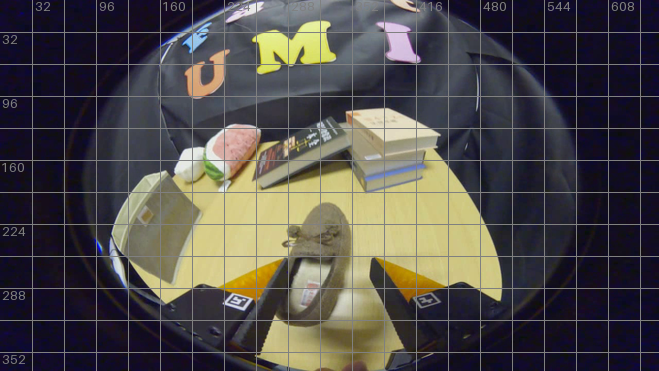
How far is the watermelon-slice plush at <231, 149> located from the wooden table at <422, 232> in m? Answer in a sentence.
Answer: The 3D distance between the watermelon-slice plush at <231, 149> and the wooden table at <422, 232> comes to 0.563 m.
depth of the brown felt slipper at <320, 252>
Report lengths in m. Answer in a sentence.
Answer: In this image, the depth of the brown felt slipper at <320, 252> is roughly 0.193 m.
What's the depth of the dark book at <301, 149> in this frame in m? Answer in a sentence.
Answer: From the lens, the dark book at <301, 149> is about 0.386 m away.
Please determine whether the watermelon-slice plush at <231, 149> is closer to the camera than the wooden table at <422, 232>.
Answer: No.
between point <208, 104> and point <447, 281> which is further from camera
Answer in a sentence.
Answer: Given point <208, 104> and point <447, 281>, the farther one from the lens is point <208, 104>.
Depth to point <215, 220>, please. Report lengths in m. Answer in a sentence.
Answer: By my estimate, point <215, 220> is 0.329 m from the camera.
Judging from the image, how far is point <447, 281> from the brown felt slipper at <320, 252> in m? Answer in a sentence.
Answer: The 3D distance between point <447, 281> and the brown felt slipper at <320, 252> comes to 0.212 m.
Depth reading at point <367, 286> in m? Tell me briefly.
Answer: The image puts point <367, 286> at a depth of 0.196 m.
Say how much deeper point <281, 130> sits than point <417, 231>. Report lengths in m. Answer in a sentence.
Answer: The distance from the camera to point <281, 130> minus the distance to point <417, 231> comes out to 0.423 m.
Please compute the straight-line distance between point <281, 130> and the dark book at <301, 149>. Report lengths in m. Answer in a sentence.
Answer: The real-world distance between point <281, 130> and the dark book at <301, 149> is approximately 0.398 m.
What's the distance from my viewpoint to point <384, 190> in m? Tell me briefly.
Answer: Point <384, 190> is at a depth of 0.373 m.
